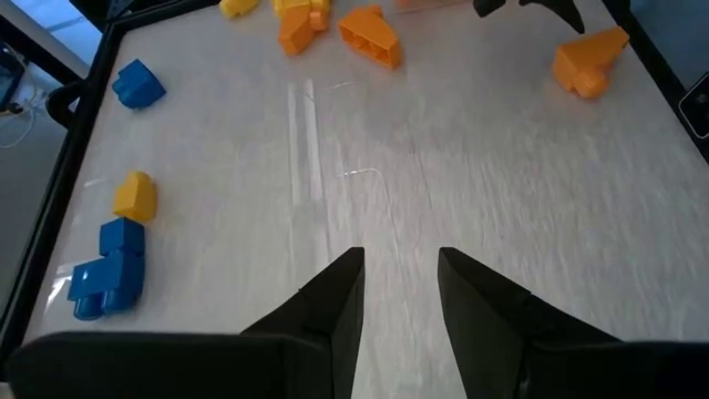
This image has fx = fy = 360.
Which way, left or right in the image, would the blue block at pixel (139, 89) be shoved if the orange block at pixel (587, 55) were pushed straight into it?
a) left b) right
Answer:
a
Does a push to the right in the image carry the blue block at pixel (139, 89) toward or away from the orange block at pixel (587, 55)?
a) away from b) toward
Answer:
b
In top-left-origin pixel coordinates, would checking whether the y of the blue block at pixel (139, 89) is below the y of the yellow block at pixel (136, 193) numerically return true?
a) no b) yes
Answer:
b
